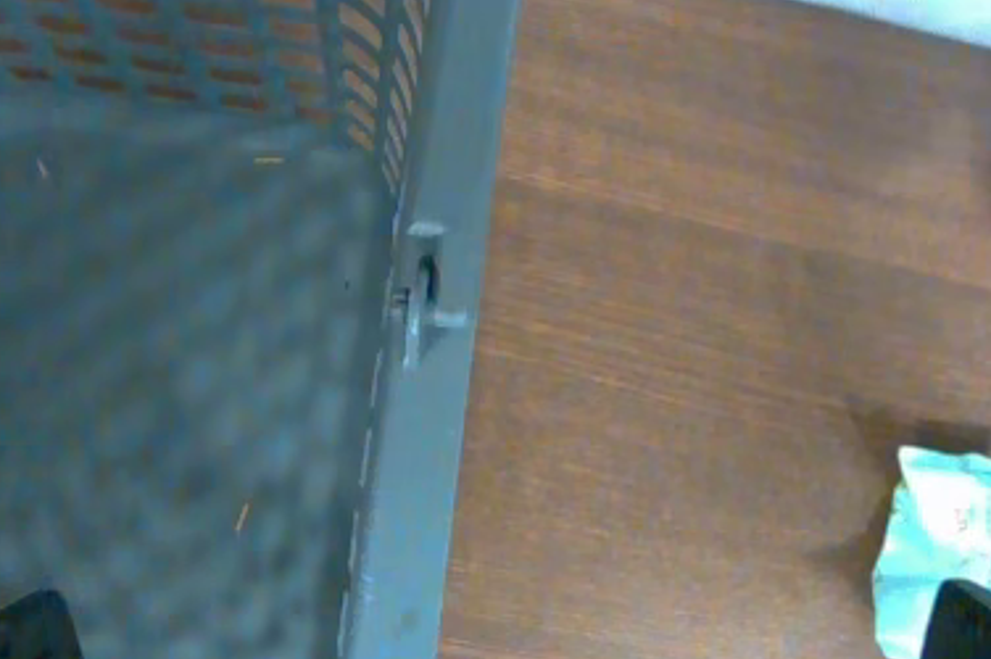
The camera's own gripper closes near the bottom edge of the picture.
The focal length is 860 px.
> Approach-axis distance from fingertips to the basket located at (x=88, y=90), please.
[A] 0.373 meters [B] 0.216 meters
A
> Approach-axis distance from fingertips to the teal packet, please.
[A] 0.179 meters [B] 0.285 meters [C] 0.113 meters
B
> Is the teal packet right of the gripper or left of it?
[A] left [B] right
B
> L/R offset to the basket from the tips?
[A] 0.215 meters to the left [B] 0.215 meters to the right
A
